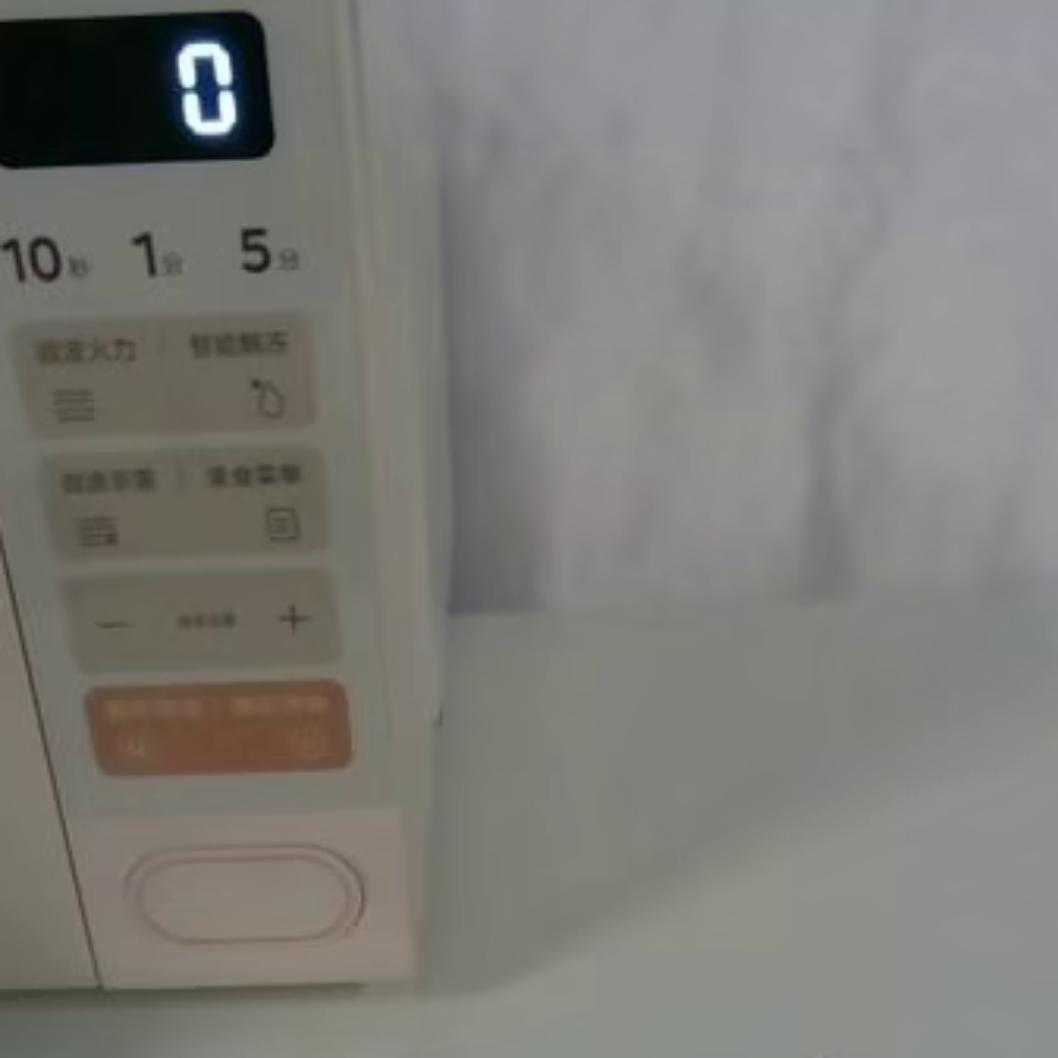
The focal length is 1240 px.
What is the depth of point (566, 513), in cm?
62.0
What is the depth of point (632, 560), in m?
0.631
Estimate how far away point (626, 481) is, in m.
0.613
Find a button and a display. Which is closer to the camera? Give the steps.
Button: at (227, 896), depth ≈ 29.9 cm
Display: at (130, 89), depth ≈ 21.9 cm
Comparison: 21.9 < 29.9
Closer to the camera: display
